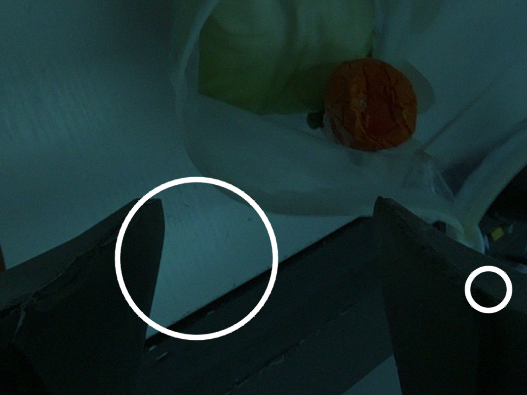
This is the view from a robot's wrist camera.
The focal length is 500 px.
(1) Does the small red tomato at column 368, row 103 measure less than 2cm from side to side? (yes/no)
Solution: no
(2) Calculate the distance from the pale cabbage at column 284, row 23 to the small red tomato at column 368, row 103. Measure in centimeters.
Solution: A string stretched from the pale cabbage at column 284, row 23 to the small red tomato at column 368, row 103 would measure 4.8cm.
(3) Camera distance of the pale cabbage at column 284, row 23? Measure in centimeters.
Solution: Measured from the camera, the pale cabbage at column 284, row 23 is 20.5cm away.
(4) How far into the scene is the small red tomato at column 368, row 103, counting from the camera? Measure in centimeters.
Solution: The small red tomato at column 368, row 103 lies at roughly 19.5cm from the camera.
